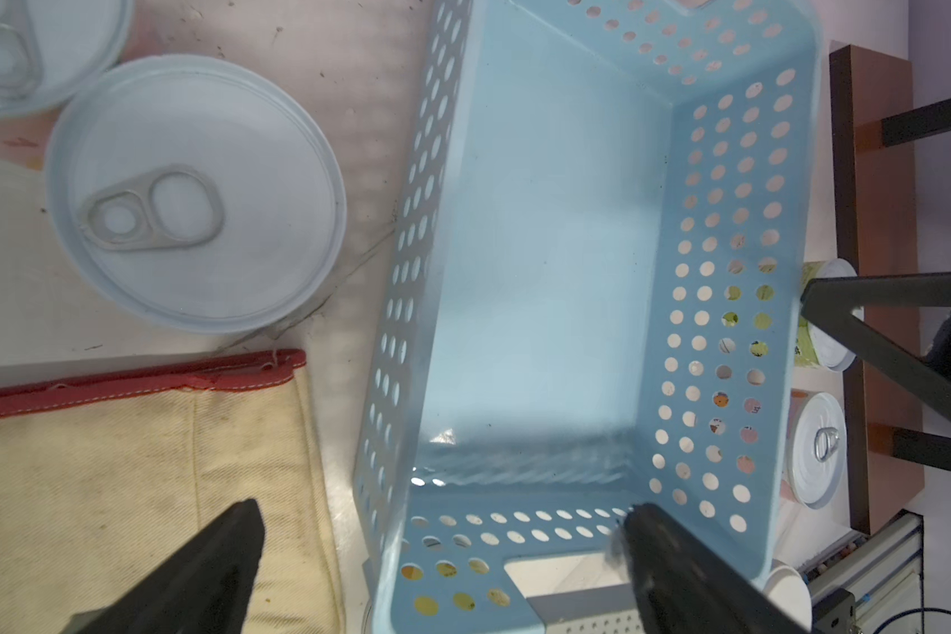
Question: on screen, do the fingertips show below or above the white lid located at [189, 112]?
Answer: Below

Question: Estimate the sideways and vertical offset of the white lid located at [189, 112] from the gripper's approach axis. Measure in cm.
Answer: Left by 7.4 centimetres, then up by 8.6 centimetres

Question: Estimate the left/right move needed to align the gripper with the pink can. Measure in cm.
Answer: Left by 10.7 centimetres

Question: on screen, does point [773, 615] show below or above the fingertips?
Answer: Below

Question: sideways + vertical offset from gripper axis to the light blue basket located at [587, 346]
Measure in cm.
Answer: Right by 9.1 centimetres, then down by 4.5 centimetres

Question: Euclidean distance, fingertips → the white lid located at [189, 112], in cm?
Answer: 12.8 centimetres

